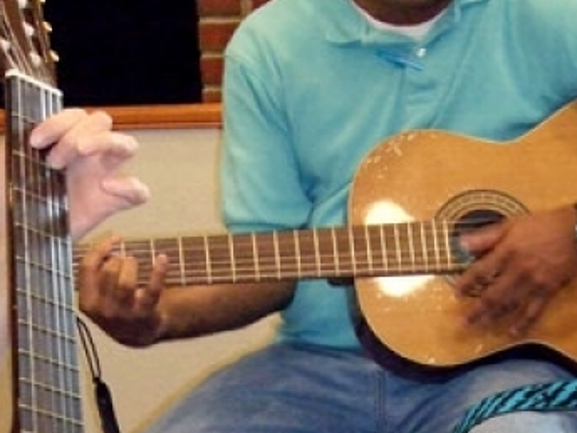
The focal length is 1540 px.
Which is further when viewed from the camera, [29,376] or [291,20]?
[291,20]

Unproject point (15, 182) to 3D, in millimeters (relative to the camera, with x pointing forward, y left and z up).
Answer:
(1480, 260, 33)

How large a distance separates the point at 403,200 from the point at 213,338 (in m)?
1.24

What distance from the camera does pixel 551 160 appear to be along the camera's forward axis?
2.08 m

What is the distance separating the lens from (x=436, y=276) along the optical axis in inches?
80.0

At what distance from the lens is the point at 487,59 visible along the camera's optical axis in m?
2.11

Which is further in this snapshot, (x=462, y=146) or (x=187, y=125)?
(x=187, y=125)

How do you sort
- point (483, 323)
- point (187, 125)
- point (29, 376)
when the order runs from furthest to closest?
point (187, 125)
point (483, 323)
point (29, 376)

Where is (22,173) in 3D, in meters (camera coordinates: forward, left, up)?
(1.49, 0.26, 0.04)

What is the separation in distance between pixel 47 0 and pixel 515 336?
1.52m

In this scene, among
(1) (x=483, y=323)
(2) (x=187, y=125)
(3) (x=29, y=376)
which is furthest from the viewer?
(2) (x=187, y=125)

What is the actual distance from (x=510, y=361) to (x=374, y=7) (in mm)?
538

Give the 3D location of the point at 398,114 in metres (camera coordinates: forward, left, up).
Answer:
(2.13, -0.15, 0.14)

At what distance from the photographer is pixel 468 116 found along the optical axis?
2.11 meters

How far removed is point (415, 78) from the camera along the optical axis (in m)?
2.14

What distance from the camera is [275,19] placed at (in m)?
2.20

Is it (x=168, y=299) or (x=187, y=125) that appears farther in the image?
(x=187, y=125)

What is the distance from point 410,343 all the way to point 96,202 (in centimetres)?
59

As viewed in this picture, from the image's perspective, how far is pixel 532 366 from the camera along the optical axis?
77.6 inches

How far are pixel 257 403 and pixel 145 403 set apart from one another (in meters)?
1.28

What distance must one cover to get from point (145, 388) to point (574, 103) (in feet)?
4.74

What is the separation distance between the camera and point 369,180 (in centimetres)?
205

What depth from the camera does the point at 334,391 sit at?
6.69ft
